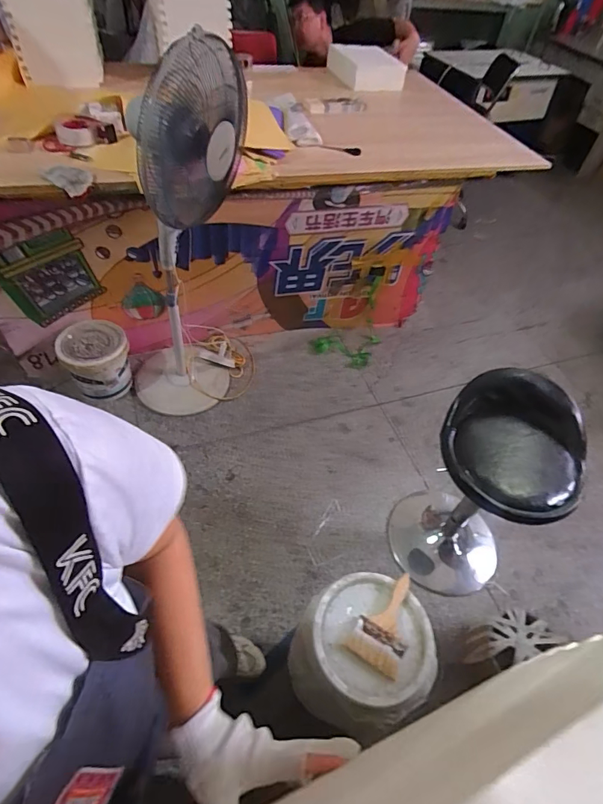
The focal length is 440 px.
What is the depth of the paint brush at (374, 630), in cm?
89.4
